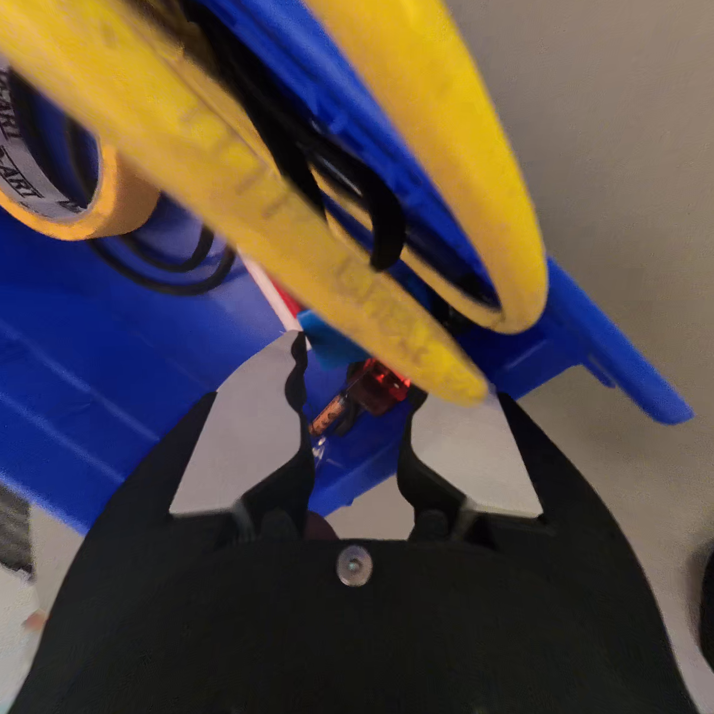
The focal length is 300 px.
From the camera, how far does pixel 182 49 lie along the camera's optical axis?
3.54 inches

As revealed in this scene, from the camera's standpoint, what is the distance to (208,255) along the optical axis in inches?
6.85

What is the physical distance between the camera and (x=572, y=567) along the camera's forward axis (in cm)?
5.2

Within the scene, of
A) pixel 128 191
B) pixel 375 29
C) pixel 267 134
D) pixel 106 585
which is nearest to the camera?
pixel 375 29

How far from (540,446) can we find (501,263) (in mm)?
54

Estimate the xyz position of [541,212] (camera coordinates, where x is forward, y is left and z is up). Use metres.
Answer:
(0.128, -0.079, 0.062)

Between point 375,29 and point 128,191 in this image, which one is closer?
point 375,29

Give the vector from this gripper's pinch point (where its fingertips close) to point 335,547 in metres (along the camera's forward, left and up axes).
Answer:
(-0.092, 0.004, -0.043)

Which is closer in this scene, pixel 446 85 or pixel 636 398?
pixel 446 85

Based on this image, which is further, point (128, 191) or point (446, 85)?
point (128, 191)

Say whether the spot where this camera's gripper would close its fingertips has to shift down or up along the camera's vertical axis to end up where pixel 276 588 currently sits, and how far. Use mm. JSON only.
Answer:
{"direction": "down", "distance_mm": 46}

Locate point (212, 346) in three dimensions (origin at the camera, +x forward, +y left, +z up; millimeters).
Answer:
(205, 99, 7)

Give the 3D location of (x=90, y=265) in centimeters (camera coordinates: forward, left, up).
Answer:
(19.9, 17.7, 6.1)

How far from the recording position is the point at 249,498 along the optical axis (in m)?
0.063

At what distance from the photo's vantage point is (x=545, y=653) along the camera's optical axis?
0.132 ft

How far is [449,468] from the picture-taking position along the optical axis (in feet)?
0.225

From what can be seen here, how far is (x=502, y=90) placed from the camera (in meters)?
0.114

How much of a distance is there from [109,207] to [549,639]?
206 mm

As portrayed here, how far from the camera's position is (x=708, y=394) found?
144 millimetres

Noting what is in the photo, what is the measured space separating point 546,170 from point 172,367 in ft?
0.802

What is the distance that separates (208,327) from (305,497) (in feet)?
0.518

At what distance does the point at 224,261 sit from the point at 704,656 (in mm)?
422

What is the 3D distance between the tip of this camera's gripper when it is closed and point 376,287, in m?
0.088

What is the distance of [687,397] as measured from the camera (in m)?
0.147

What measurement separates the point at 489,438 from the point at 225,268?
0.144m

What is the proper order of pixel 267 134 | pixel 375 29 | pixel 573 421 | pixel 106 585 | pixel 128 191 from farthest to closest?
pixel 573 421, pixel 128 191, pixel 267 134, pixel 106 585, pixel 375 29

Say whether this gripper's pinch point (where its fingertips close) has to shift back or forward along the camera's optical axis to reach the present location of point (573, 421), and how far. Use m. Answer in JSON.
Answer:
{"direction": "forward", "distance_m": 0.025}
